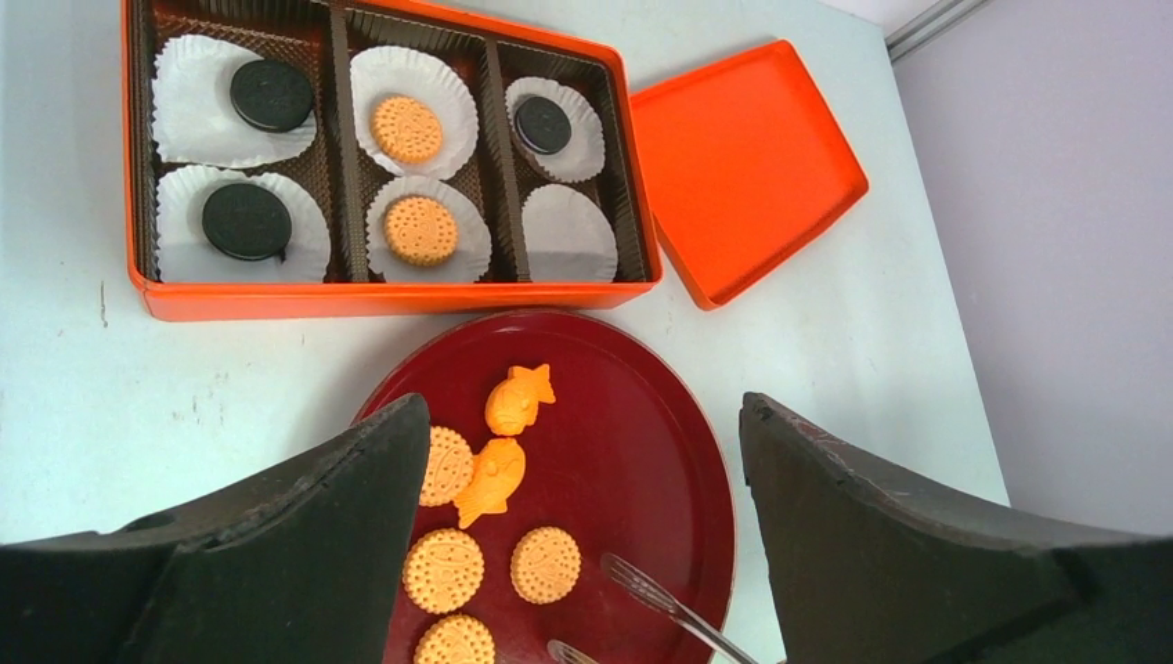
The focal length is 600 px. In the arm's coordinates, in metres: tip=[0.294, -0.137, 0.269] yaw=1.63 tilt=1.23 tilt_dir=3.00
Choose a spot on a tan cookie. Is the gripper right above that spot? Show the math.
Tan cookie: at (545, 563)
Going straight down, the gripper lands at: (377, 471)
Offset right in the image ≈ 0.111 m
Offset up in the image ≈ -0.056 m
Image right, in the arm's axes = (cos(yaw), sin(yaw)) = (cos(1.63), sin(1.63)) = (-0.059, 0.998)
Image up, in the arm's axes = (-sin(yaw), cos(yaw)) = (-0.998, -0.059)
Move = offset right × image right + offset up × image up = 0.111 × (-0.059, 0.998) + (-0.056) × (-0.998, -0.059) = (0.049, 0.114) m
Goal = tip + move = (0.294, -0.137) + (0.049, 0.114) = (0.343, -0.023) m
Length of the move = √(0.049² + 0.114²) = 0.124 m
Lined up (within 0.02 m)? 0.124 ≥ 0.02, so no
